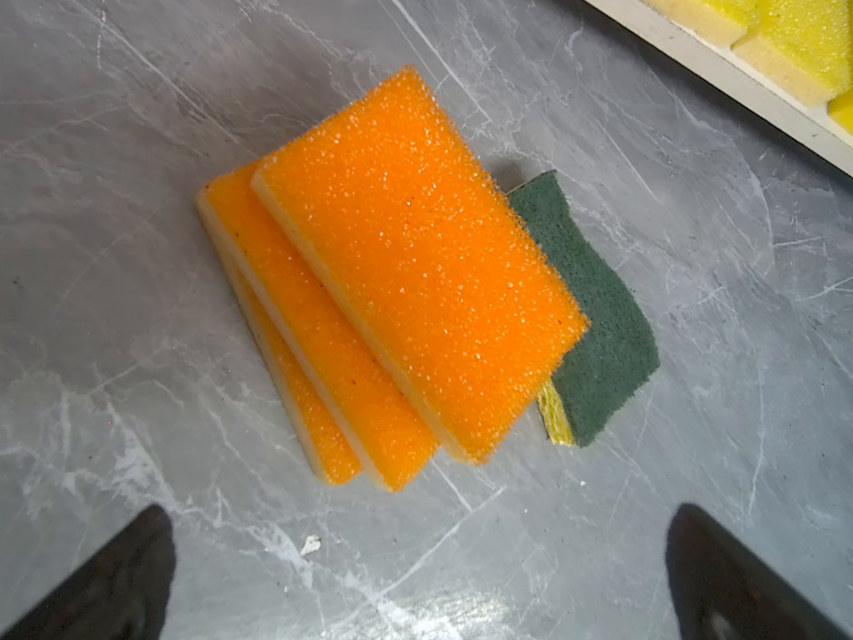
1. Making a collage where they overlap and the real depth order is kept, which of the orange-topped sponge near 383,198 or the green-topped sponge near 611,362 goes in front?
The orange-topped sponge.
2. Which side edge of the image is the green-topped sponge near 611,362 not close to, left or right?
Left.
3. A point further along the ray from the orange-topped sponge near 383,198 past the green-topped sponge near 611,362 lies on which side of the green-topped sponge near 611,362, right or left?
Right.
